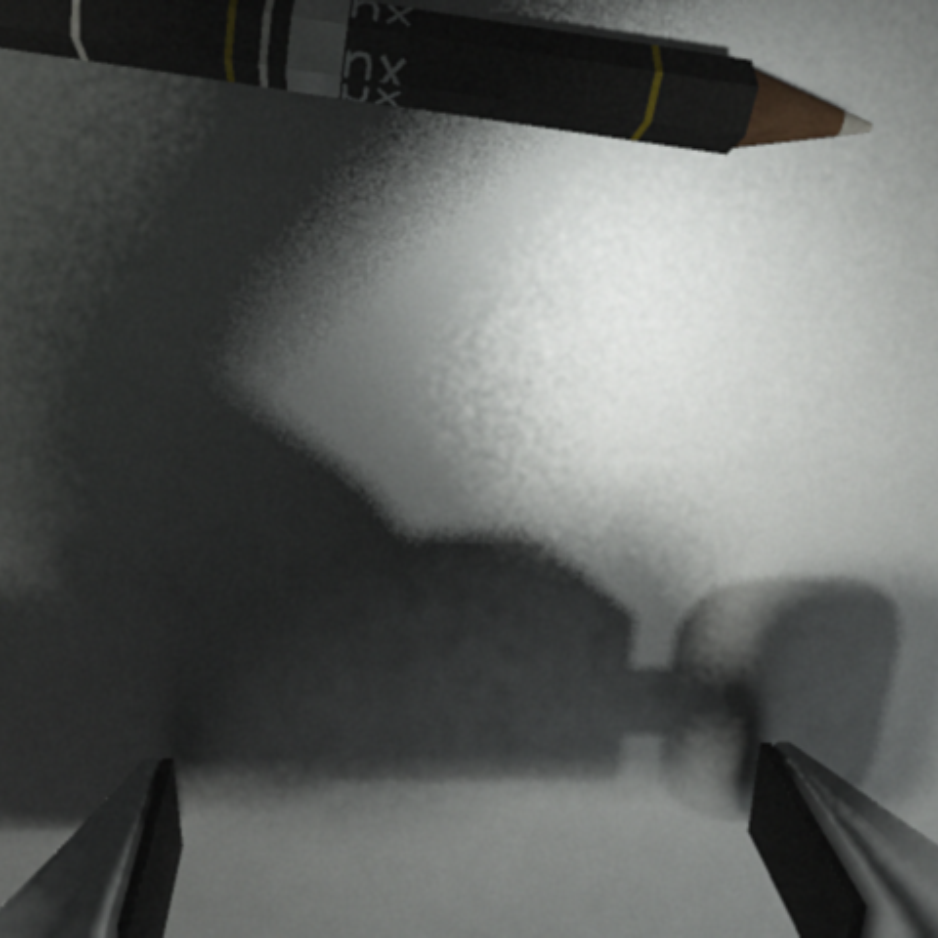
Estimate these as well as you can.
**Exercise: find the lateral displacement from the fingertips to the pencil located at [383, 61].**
0.5 inches left, approximately.

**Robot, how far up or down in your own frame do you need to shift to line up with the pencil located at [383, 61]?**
Should be 3.7 inches up.

